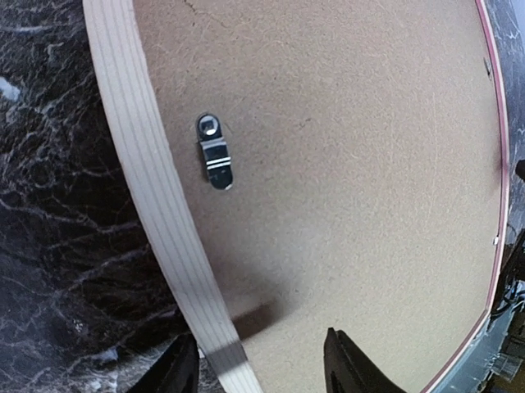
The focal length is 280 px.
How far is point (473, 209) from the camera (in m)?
0.20
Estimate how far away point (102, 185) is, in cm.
8.3
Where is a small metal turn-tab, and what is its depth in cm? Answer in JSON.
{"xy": [217, 159], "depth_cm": 8.9}
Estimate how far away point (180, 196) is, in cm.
8.3
